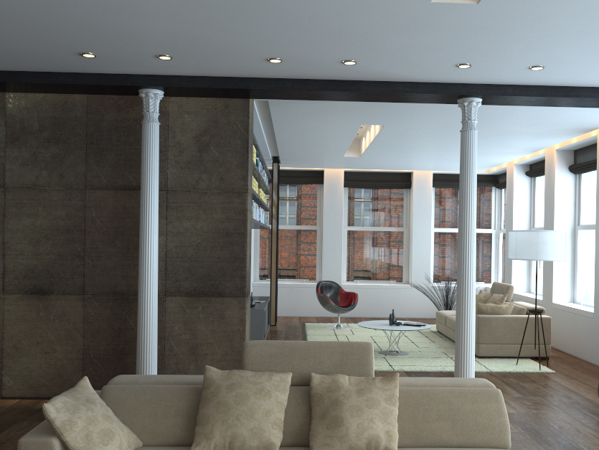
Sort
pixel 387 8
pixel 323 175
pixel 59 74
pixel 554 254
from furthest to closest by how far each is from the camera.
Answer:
pixel 323 175, pixel 554 254, pixel 59 74, pixel 387 8

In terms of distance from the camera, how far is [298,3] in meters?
3.93

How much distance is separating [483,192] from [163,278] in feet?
29.4

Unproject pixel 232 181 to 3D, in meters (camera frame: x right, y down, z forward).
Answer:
(-0.64, -0.42, 6.14)

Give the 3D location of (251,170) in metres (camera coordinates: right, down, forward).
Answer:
(-0.48, -0.55, 6.47)

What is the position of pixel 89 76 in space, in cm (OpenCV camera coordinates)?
(-185, -131, 572)

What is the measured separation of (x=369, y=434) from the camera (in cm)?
338

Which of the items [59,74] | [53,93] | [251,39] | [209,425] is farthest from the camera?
[53,93]

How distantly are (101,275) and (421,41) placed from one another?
3.63 meters

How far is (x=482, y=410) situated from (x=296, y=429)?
108 cm

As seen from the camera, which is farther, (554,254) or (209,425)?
(554,254)

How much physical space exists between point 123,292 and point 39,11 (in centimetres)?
278

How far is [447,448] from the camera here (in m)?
3.55

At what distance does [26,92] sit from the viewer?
609 centimetres

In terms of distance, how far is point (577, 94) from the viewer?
574cm

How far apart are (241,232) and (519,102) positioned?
9.57ft

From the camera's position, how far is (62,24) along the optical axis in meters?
4.45

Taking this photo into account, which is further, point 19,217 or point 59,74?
point 19,217

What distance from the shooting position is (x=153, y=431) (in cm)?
356

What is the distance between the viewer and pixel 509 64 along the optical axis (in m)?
5.09

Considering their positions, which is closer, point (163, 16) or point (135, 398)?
point (135, 398)

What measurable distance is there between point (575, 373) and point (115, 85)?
6098 mm

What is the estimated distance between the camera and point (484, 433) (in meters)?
3.57
